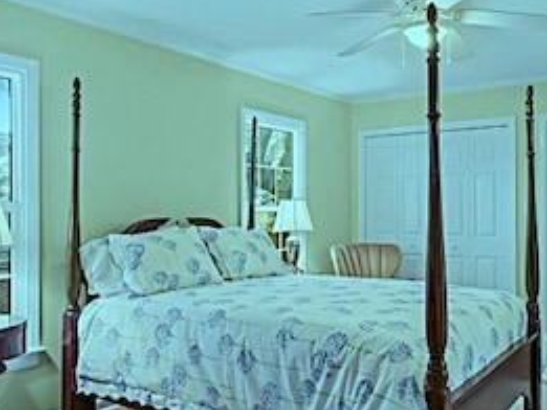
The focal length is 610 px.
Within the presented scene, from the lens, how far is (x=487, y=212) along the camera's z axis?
584 centimetres

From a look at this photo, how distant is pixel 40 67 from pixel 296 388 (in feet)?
8.08

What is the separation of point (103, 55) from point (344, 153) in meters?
3.21

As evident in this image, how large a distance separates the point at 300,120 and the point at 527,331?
10.5 ft

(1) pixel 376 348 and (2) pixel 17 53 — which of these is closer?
(1) pixel 376 348

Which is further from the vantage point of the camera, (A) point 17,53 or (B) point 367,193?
(B) point 367,193

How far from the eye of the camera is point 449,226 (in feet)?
19.9

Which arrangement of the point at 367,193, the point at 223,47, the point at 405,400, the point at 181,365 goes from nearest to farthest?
the point at 405,400 < the point at 181,365 < the point at 223,47 < the point at 367,193

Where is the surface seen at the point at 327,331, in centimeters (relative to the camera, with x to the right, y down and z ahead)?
(24, 54, 259)

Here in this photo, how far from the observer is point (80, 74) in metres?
3.98

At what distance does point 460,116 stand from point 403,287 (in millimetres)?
2761

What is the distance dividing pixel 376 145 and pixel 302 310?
3.94 m

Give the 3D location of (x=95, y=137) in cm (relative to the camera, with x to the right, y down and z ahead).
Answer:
(-112, -44, 404)

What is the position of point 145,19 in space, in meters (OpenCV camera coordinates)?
(-0.81, -1.21, 4.07)

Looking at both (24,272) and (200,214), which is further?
(200,214)

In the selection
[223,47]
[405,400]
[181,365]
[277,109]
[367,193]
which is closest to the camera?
[405,400]

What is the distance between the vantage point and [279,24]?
4042 mm

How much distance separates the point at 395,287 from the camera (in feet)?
12.5

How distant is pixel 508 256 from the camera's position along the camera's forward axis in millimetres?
5693

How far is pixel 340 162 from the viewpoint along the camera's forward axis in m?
6.61

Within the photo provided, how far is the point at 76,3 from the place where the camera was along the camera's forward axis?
3.77 m

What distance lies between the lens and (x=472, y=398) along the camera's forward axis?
256 centimetres

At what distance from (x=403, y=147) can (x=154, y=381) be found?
4.07 m
